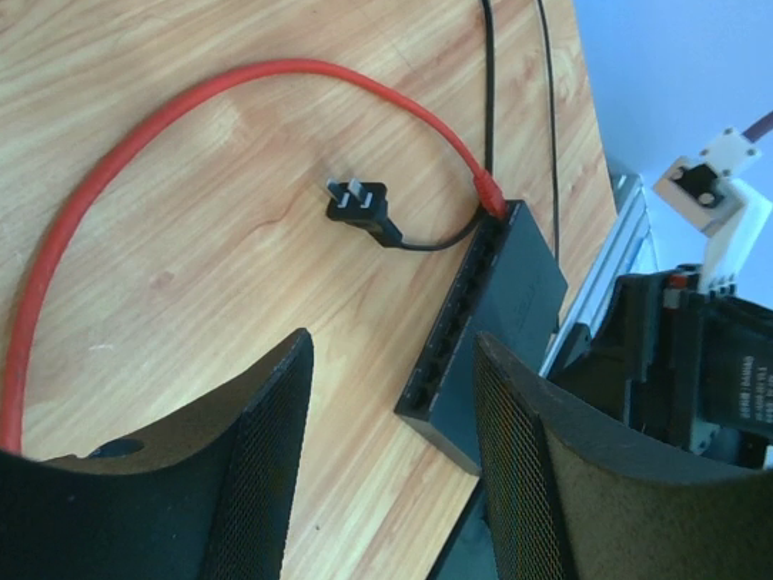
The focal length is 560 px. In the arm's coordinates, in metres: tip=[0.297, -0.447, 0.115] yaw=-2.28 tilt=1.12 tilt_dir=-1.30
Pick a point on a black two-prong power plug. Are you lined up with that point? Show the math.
Black two-prong power plug: at (358, 201)
Where the gripper would land if lowered straight down: (193, 321)
Offset right in the picture ≈ 0.071 m
Offset up in the picture ≈ 0.052 m
Picture right, in the arm's axes = (cos(yaw), sin(yaw)) = (cos(-2.28), sin(-2.28)) = (-0.651, -0.759)
Picture up, in the arm's axes = (-sin(yaw), cos(yaw)) = (0.759, -0.651)
Move = offset right × picture right + offset up × picture up = 0.071 × (-0.651, -0.759) + 0.052 × (0.759, -0.651) = (-0.007, -0.088) m
New position = tip + move = (0.297, -0.447) + (-0.007, -0.088) = (0.290, -0.535) m
Length of the move = √((-0.007)² + (-0.088)²) = 0.088 m
Lined up (within 0.02 m)? 0.088 ≥ 0.02, so no
